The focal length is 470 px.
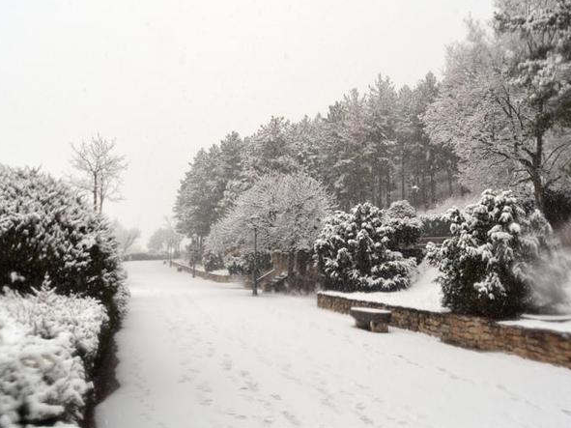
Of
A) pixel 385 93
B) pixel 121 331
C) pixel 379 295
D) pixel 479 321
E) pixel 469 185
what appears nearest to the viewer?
pixel 479 321

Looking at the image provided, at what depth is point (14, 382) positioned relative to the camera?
2430 millimetres

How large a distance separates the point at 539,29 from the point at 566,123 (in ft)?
12.0

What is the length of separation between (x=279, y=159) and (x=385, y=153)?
9148mm

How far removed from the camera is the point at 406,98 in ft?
153

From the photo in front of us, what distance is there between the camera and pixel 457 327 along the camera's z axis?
34.7ft

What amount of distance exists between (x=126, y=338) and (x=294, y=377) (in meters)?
5.19

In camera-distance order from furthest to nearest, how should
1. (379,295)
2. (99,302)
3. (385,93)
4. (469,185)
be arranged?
(385,93) > (469,185) > (379,295) > (99,302)

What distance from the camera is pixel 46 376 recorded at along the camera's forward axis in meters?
3.17

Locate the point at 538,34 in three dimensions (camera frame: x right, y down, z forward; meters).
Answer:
(11.36, -8.06, 20.52)

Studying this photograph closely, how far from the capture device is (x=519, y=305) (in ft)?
32.6

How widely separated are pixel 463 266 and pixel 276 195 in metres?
17.0

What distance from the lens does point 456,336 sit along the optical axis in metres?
10.6

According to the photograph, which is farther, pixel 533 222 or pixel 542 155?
pixel 542 155

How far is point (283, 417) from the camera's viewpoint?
219 inches

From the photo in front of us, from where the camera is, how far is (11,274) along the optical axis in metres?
6.73

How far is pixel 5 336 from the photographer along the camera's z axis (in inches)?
135

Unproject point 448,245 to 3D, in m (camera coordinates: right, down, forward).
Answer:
(4.01, 0.78, 11.36)

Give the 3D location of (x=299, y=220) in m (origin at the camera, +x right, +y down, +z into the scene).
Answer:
(0.76, 0.37, 25.72)

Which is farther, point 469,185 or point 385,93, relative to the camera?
point 385,93

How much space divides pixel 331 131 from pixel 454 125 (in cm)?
1959

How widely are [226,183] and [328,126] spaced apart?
1243cm
